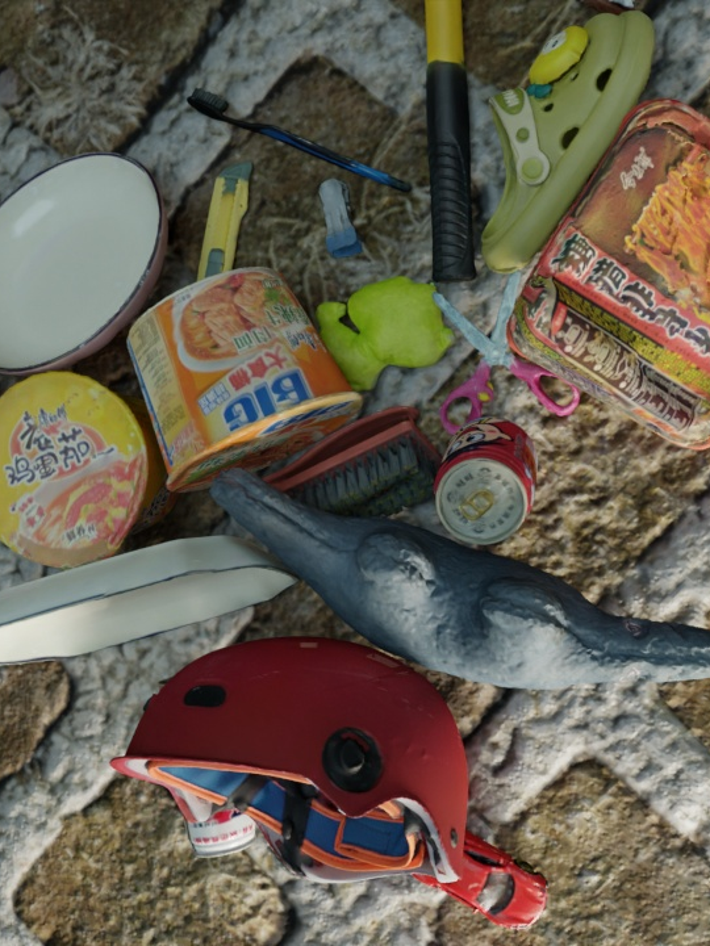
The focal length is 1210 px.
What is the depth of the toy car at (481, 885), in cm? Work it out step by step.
Edge pixels: (414, 877), (547, 900)
Physical size parallel to the image plane ~ 9.8 cm
Size in pixels = sqrt((547 - 414)**2 + (900 - 877)**2) = 135 px
Depth = focal length * physical size / size in pixels = 1210 * 9.8 / 135 = 87.8 cm
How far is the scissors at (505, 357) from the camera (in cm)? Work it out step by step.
Edge pixels: (527, 268), (551, 414)
Physical size parallel to the image plane ~ 10.3 cm
Size in pixels = sqrt((551 - 527)**2 + (414 - 268)**2) = 148 px
Depth = focal length * physical size / size in pixels = 1210 * 10.3 / 148 = 84.2 cm
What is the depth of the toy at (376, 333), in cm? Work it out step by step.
Edge pixels: (330, 353), (439, 308)
Physical size parallel to the image plane ~ 8.5 cm
Size in pixels = sqrt((439 - 330)**2 + (353 - 308)**2) = 118 px
Depth = focal length * physical size / size in pixels = 1210 * 8.5 / 118 = 87.2 cm
